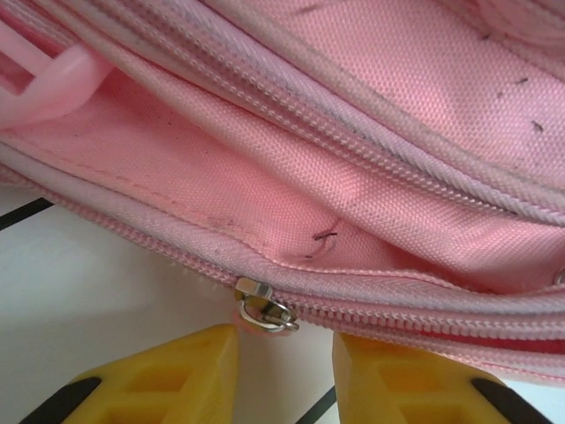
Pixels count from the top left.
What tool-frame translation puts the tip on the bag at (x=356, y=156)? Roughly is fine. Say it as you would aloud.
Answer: right one centimetre / up five centimetres / back zero centimetres
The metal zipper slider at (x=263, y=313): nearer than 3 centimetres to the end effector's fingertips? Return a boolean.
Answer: true
